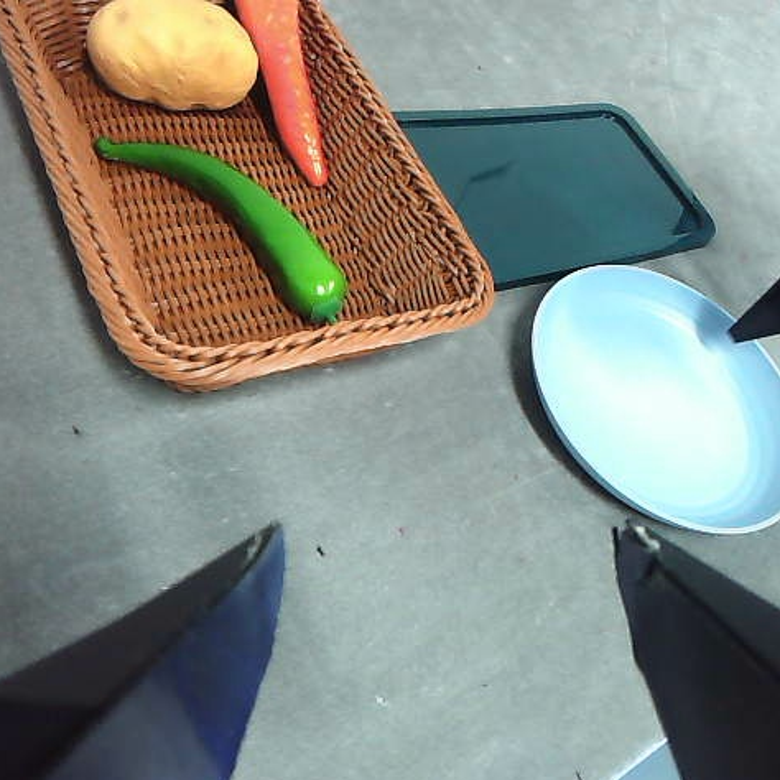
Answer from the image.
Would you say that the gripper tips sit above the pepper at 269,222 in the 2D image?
no
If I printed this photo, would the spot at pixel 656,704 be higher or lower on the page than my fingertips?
lower
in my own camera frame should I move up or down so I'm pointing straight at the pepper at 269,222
up
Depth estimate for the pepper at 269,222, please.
0.396 m
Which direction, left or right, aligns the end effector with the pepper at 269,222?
left
